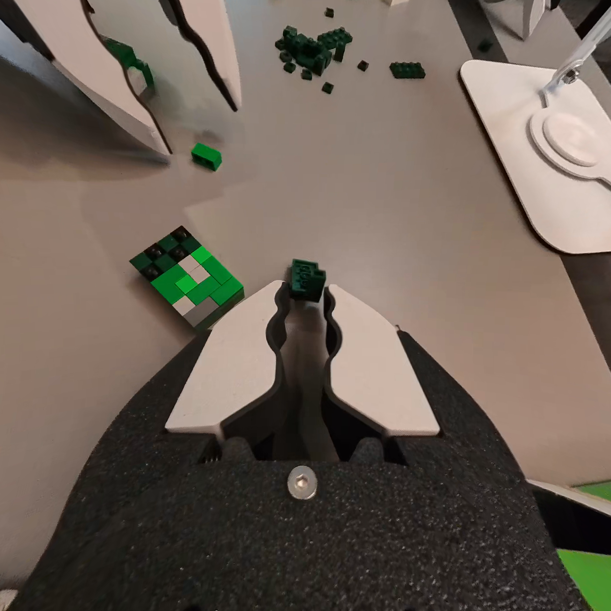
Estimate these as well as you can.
Between the small green brick at <206, 157> and the spot at <62, 312>, the nearer to the camera turns out to be the spot at <62, 312>.
The front-to-back separation from the spot at <102, 92> back to the spot at <422, 27> is 148 mm.
The small green brick at <206, 157> and the spot at <113, 29> sit about 148 mm from each other.
As for the spot at <50, 362> and the spot at <165, 193>, the farther away is the spot at <165, 193>.
